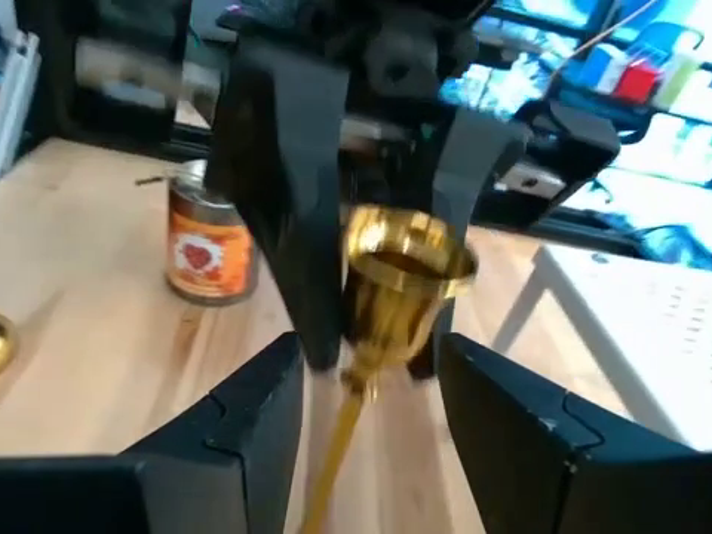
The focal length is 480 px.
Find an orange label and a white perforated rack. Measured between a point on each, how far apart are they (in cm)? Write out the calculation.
Orange label: at (208, 246), depth ≈ 34.8 cm
White perforated rack: at (689, 331), depth ≈ 20.9 cm
Gap in the image plane ≈ 25.1 cm
Depth gap = 34.8 - 20.9 = 13.9 cm
Distance = √(gap in the image plane² + depth gap²) = √(25.1² + 13.9²) = 28.7 cm
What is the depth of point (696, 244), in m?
2.871
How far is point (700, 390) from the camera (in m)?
0.178
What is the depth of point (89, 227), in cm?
42.8
